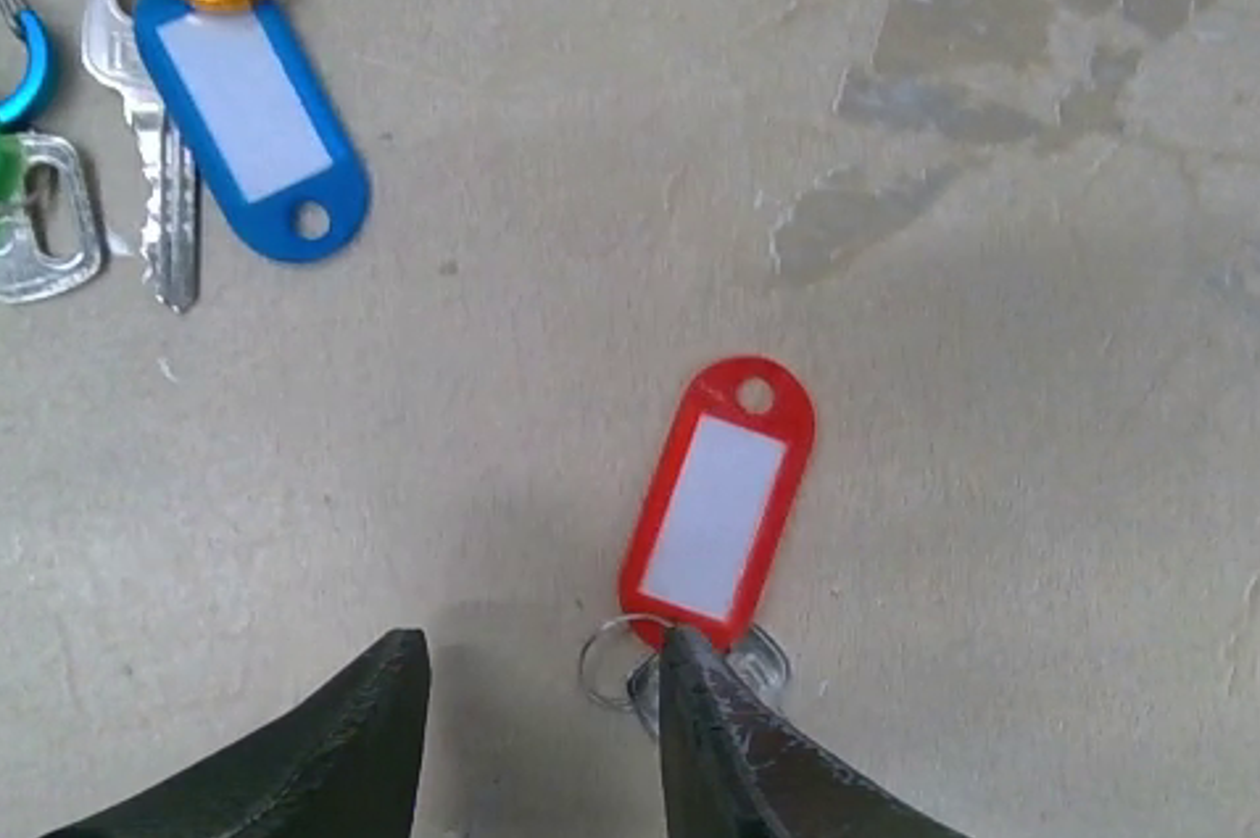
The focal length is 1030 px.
Please, the length of the blue-tagged key at column 249, row 104 in cm? around 4.1cm
How wide do my fingers need to spread to hold the blue-tagged key at column 249, row 104 in cm? I'd put it at 2.2cm.
Depth of the blue-tagged key at column 249, row 104 from the viewer in cm? Somewhere near 15.6cm.
